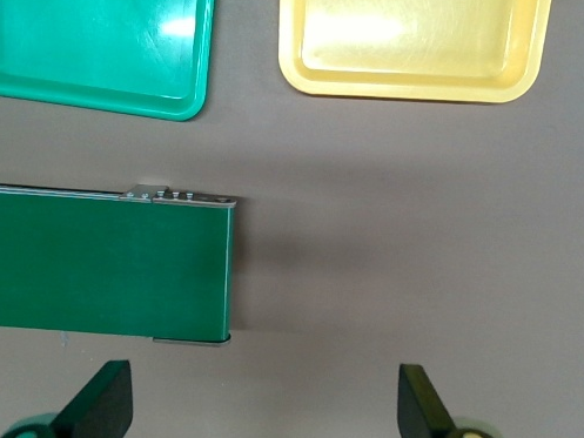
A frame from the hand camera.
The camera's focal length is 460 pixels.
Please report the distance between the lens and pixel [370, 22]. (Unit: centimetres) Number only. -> 46.5
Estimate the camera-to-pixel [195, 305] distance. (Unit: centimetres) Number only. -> 48.4
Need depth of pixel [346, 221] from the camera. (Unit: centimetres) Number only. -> 52.5
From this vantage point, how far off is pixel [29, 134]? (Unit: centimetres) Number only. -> 50.4
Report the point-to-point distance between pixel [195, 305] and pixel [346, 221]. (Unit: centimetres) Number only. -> 19.1
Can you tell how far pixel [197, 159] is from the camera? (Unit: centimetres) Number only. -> 50.8
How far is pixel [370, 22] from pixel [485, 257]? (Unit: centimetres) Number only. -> 29.8
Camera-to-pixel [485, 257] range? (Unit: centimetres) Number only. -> 53.5
